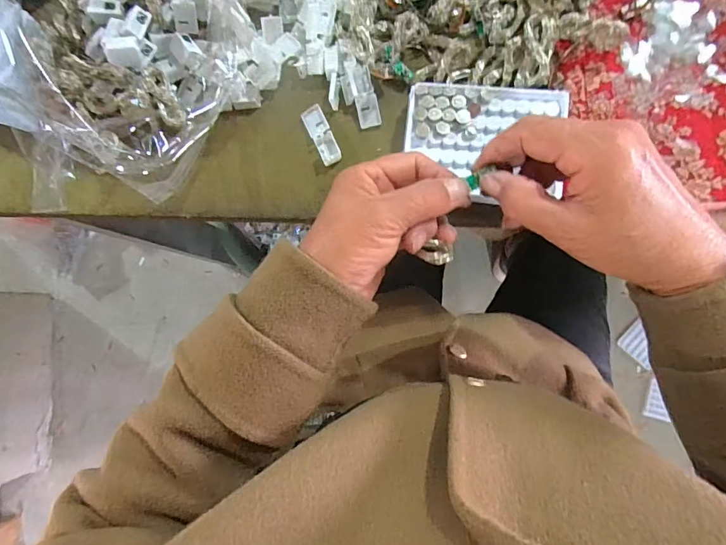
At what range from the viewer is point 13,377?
96.8 centimetres

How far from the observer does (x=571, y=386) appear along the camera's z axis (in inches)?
14.44

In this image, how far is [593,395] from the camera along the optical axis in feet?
1.21

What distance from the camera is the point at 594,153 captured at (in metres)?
0.21

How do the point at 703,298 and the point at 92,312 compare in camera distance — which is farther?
the point at 92,312

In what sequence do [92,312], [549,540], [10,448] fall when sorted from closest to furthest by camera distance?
[549,540], [10,448], [92,312]

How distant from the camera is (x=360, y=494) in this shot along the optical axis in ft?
0.66

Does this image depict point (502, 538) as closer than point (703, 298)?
Yes

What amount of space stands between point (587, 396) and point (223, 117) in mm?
412

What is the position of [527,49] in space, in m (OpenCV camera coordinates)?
(0.139, -0.188, 0.358)

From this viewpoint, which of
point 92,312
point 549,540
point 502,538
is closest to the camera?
point 502,538

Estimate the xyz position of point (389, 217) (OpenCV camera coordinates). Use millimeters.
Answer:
(15, -31, 236)

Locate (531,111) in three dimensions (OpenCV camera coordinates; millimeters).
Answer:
(139, -133, 349)

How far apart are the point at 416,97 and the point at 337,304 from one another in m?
0.21

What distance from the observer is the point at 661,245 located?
0.683ft

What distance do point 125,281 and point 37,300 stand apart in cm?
19.9

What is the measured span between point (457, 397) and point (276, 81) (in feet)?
1.03

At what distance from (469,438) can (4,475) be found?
116.7 cm

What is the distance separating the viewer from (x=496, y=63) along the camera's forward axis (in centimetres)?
36.7

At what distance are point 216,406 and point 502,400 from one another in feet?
0.54

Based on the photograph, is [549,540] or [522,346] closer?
[549,540]

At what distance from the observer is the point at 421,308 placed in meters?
0.49

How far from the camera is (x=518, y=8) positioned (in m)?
0.35
